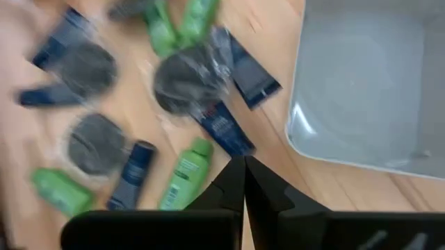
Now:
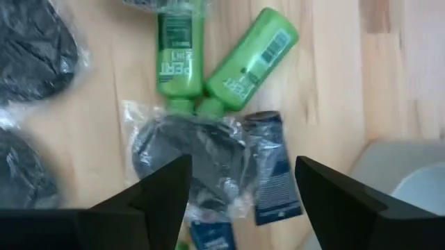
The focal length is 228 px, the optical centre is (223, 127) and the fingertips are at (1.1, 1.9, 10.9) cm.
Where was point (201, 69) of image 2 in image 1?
[172, 27]
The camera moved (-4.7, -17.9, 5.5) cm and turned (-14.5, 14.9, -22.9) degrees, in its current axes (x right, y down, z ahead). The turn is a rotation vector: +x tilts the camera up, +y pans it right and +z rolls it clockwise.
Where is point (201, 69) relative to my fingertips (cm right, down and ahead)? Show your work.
Match in image 1: (172, 27)
Lens distortion: small
Corrected for the turn = (172, 27) rotated by (14.5, -14.9, 22.9) degrees = (160, -94)
Disparity in y = -94 - 69 = -163 px
Pixels from centre = -94 - 127 = -221 px
Depth = (focal length · move down - pixels from centre · move ahead) / disparity = (228 · (-17.9) - (-221) · 5.5) / (-163) = (-4081.2 - (-1215.5)) / (-163) = -2865.7 / (-163) = 17.6 cm
Right of the camera = (x - centre x) · depth / focal length = (201 - 223) · 17.6 / 228 = -1.7 cm
Down from the camera = (y - centre y) · depth / focal length = (69 - 127) · 17.6 / 228 = -4.5 cm
From the fingertips = (right, down, depth) - fingertips = (-1.7, -4.5, 17.6) - (1.1, 1.9, 10.9) = (-2.8, -6.4, 6.7) cm
Would the fingertips close on that exact spot? no
